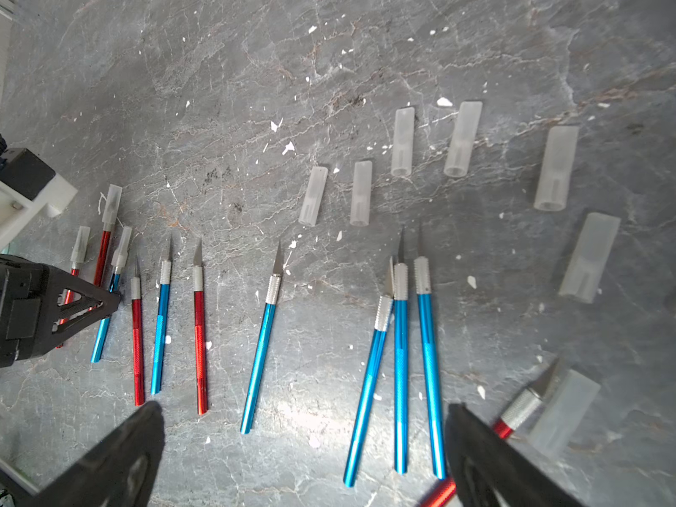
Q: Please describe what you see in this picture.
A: Red and blue craft knives and several translucent plastic caps are spread over a grey, marble-patterned surface, with dark gripper parts showing at the edges.
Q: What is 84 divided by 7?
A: 12
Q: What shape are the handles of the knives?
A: Long, thin cylinders
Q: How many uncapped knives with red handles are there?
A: There are three uncapped knives with red handles.
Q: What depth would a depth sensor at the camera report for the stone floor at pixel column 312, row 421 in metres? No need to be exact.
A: 0.20 metres
